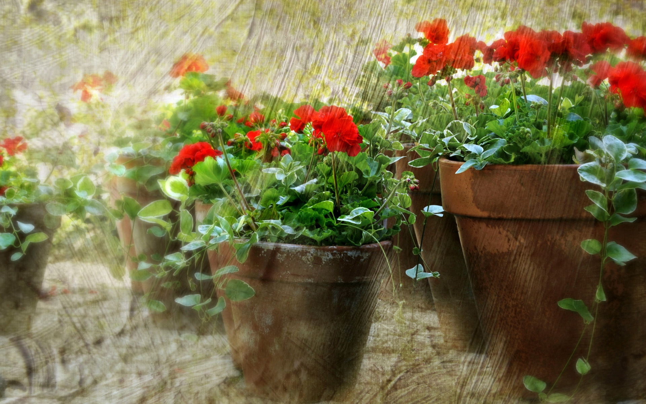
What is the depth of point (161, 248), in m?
3.073
